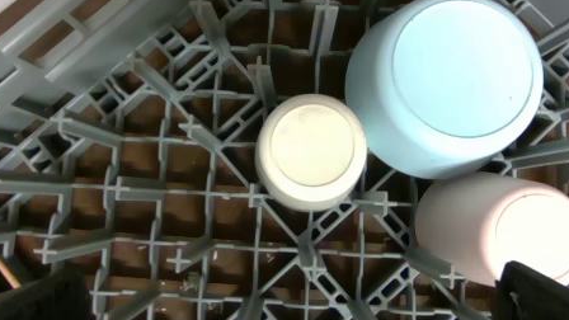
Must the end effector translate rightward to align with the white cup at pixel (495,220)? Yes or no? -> yes
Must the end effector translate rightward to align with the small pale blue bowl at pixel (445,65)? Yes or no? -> yes
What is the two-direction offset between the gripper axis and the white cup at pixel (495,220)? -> right: 4.4 inches / down: 2.1 inches
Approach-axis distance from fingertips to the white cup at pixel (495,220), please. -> about 4.5 inches
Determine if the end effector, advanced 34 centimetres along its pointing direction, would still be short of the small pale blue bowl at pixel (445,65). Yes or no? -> no
